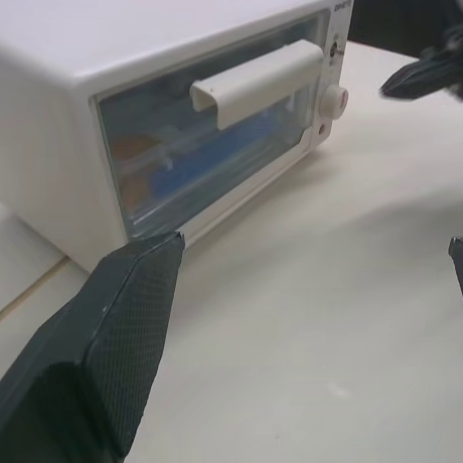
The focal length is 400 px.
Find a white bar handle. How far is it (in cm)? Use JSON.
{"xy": [245, 90], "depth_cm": 24.9}
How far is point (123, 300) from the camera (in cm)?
6.7
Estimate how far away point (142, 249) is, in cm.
8.2
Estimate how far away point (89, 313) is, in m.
0.062
